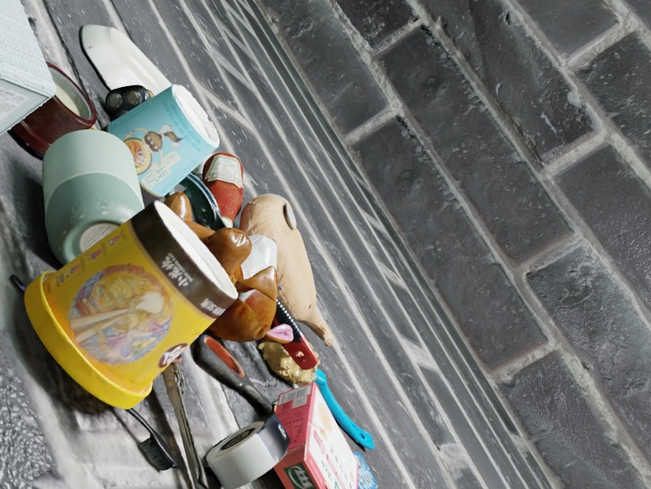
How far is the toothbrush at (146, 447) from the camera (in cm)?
59.8
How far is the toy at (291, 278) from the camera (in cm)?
107.4
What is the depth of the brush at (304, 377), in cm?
100.4
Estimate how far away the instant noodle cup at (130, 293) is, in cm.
58.9
